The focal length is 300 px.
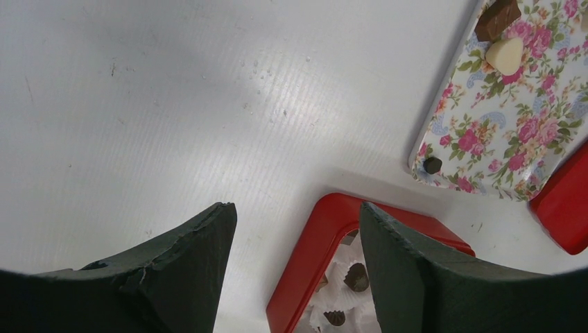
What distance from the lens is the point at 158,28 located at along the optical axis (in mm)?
214

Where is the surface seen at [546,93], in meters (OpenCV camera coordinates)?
(0.277, -0.085, 0.332)

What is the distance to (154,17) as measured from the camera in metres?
0.210

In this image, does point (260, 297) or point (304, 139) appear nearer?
point (304, 139)

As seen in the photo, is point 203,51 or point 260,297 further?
point 260,297

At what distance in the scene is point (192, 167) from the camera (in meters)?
0.262

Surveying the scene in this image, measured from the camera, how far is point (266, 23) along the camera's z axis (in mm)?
231

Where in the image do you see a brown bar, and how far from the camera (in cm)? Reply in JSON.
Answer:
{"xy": [497, 18], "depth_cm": 26.4}

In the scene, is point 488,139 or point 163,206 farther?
point 488,139

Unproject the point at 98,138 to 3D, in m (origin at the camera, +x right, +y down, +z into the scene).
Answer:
(-0.156, -0.024, 0.232)

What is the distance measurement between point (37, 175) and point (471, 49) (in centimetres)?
39.0

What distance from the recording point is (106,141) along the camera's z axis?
23.5 centimetres

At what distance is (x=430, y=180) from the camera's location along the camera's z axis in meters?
0.324

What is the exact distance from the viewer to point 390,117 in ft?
0.969

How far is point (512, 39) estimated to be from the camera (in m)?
0.275

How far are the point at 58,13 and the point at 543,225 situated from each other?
0.600 meters

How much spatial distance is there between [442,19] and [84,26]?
284 millimetres

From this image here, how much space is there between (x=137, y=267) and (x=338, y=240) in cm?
21.5
